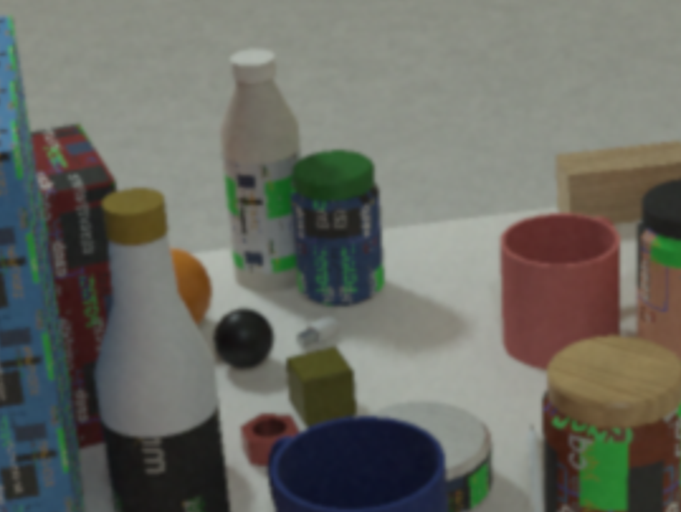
[request] Depth check: is pixel column 256, row 449 in front of the block at pixel column 618, row 178 from the camera's point of view? (Y/N)
[reply] Y
[request] Depth check: is pixel column 302, row 252 in front of the jar at pixel column 616, row 472 from the camera's point of view? (Y/N)
[reply] N
[request] Depth check: is pixel column 221, row 262 in front of pixel column 629, row 386 from the camera's point of view? (Y/N)
[reply] N
[request] Depth check: is pixel column 613, row 204 in front of pixel column 674, row 221 from the camera's point of view? (Y/N)
[reply] N
